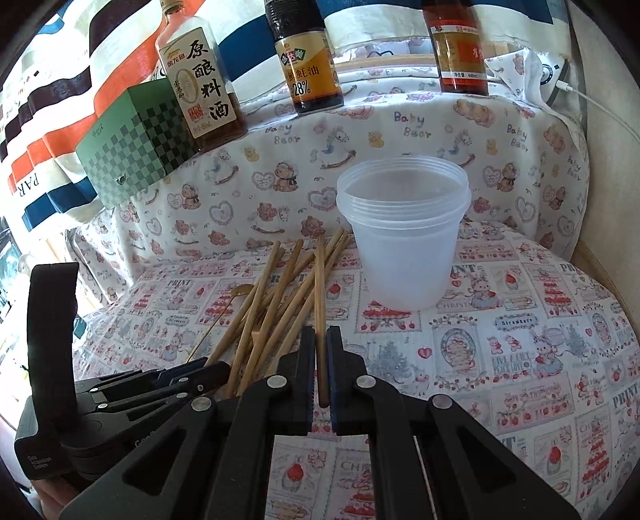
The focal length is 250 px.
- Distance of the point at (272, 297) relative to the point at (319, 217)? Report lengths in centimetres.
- 11.5 cm.
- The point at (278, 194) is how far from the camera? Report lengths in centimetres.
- 27.4 cm.
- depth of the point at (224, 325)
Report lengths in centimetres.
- 23.4 cm.
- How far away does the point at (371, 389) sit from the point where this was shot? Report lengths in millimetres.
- 71 mm.
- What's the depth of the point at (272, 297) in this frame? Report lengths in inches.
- 9.1 in.
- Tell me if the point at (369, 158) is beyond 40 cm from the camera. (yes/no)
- No.
